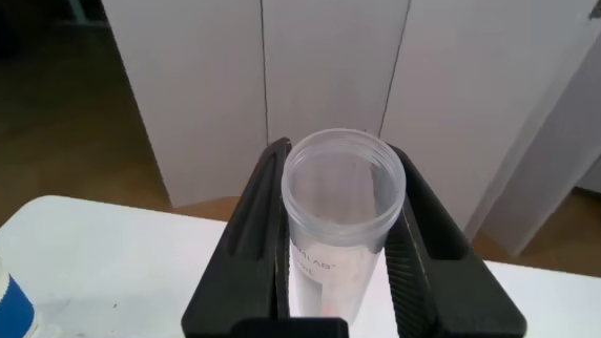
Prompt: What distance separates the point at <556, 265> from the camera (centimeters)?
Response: 119.5 cm

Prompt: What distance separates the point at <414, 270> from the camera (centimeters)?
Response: 7.9 cm

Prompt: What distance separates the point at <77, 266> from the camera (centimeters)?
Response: 37.7 cm

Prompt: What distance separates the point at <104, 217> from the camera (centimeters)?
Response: 42.6 cm

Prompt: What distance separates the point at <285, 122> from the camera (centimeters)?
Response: 117.4 cm

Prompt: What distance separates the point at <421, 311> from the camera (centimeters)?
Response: 7.3 cm

